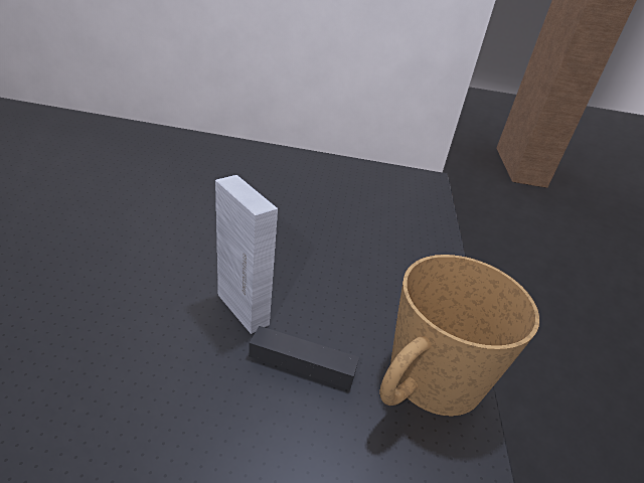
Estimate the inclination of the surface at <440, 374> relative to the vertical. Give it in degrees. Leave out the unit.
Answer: 6
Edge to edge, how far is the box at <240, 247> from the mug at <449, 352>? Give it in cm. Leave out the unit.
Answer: 10.0
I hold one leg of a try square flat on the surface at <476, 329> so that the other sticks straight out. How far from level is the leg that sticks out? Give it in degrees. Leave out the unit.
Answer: 6
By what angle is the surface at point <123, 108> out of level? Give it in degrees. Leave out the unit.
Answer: 90
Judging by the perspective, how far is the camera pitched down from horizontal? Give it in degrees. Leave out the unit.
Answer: 36
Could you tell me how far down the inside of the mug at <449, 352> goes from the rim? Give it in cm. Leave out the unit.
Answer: 8.1
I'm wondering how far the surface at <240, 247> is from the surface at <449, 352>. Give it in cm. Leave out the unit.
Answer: 17.0
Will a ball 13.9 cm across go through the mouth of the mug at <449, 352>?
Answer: no
